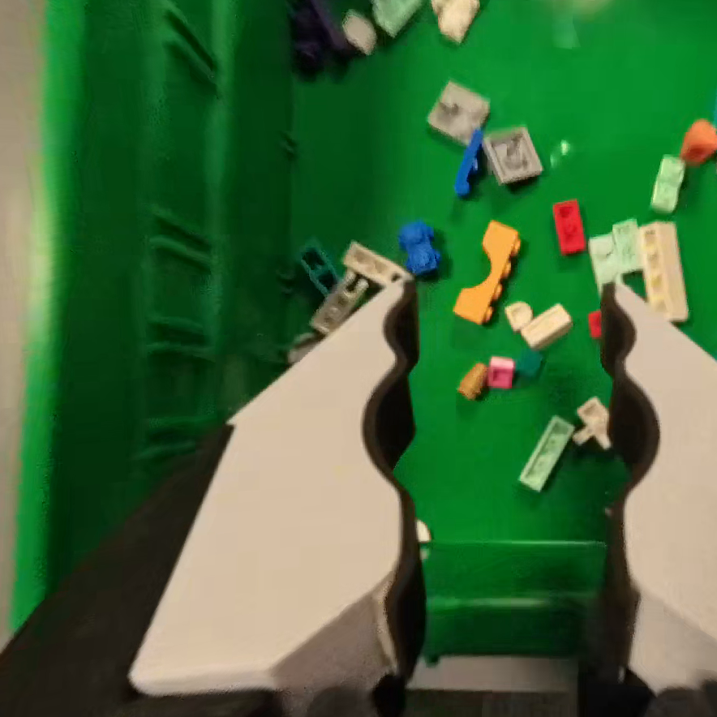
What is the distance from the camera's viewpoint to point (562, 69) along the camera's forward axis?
0.21m

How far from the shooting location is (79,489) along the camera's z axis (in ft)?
0.46

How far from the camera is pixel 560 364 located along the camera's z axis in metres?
0.21

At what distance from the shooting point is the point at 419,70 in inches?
8.82

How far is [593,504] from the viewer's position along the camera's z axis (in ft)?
0.67

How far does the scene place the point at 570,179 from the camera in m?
0.21

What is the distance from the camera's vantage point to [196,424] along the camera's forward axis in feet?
0.58

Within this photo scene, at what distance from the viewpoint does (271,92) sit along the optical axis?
21.3 centimetres

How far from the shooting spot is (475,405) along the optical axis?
0.706 feet
